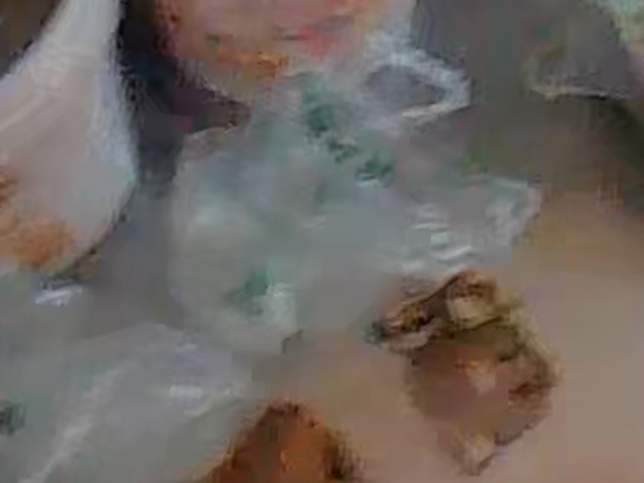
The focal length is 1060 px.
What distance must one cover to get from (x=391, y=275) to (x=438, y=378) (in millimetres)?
68

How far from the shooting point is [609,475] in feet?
2.10

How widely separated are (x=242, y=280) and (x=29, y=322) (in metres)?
0.13

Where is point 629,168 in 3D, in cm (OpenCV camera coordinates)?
(21.3, -5.0, 72.5)

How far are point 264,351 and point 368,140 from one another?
151 mm

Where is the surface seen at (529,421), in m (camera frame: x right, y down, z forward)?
(0.125, 0.108, 0.644)

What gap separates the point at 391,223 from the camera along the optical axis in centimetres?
65.5

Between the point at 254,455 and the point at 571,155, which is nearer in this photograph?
the point at 254,455

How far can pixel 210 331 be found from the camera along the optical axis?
25.99 inches

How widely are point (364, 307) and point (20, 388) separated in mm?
204

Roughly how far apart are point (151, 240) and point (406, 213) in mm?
158

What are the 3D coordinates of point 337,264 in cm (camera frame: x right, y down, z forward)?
(1.0, 1.4, 65.9)

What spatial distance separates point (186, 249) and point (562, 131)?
10.46 inches

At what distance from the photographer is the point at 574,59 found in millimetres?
744

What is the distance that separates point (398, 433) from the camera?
0.65m

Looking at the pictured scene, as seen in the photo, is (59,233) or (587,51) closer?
(59,233)

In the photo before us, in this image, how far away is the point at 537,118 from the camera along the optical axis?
0.71 m

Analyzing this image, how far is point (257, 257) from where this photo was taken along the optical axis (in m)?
0.66

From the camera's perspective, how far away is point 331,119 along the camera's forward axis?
68.8 centimetres

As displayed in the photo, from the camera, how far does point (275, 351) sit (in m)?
0.65
